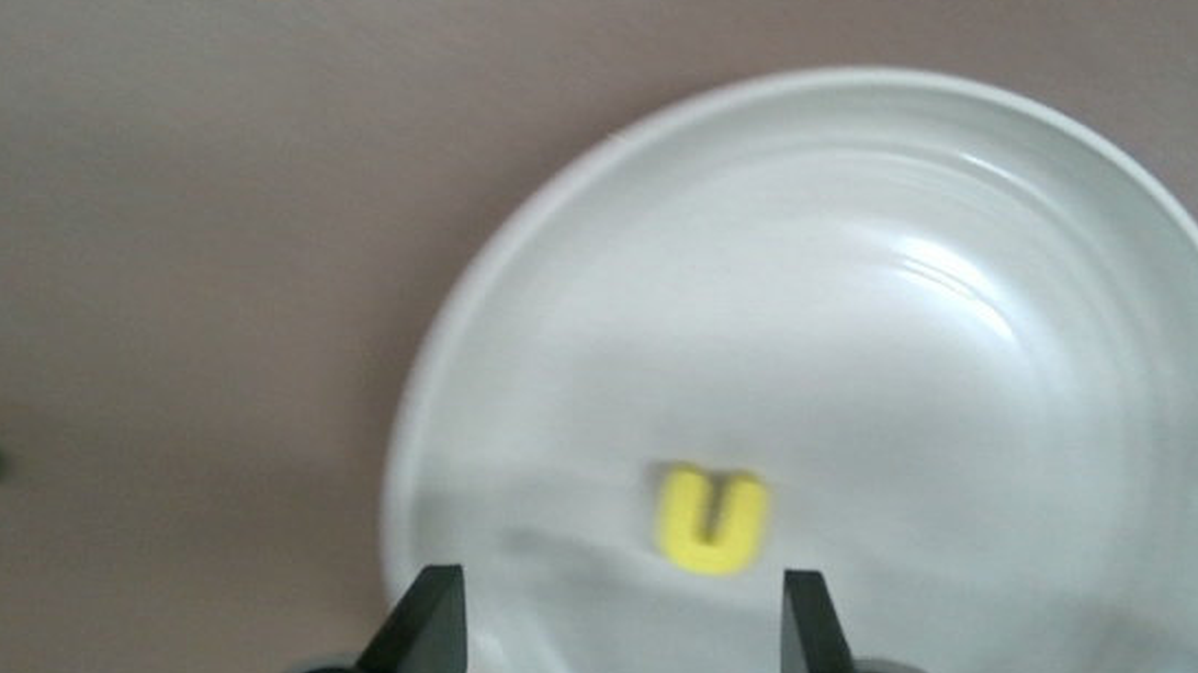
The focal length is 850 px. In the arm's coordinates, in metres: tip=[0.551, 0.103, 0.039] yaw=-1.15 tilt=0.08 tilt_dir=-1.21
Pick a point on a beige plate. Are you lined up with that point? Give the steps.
Beige plate: pixel (964, 323)
Going straight down, the gripper lands at: (622, 532)
Error right in the picture ≈ 0.083 m
Error up in the picture ≈ 0.049 m
Picture right, in the arm's axes = (cos(yaw), sin(yaw)) = (cos(-1.15), sin(-1.15)) = (0.408, -0.913)
Picture up, in the arm's axes = (-sin(yaw), cos(yaw)) = (0.913, 0.408)
Move = error right · picture right + error up · picture up = 0.083 · (0.408, -0.913) + 0.049 · (0.913, 0.408) = (0.079, -0.056) m
New position = tip + move = (0.551, 0.103) + (0.079, -0.056) = (0.630, 0.047) m
Distance to move = √(0.079² + (-0.056)²) = 0.097 m
Lined up (within 0.02 m)? 0.097 ≥ 0.02, so no
